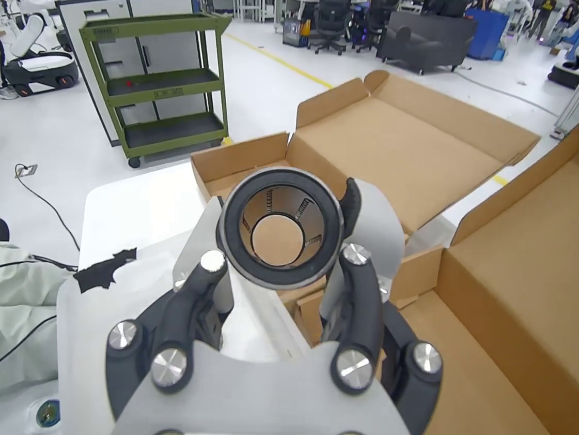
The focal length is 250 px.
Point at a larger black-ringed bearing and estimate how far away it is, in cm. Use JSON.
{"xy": [245, 201], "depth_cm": 10.3}
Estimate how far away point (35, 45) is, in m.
2.368
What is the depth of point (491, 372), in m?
0.249
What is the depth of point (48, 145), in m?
1.610
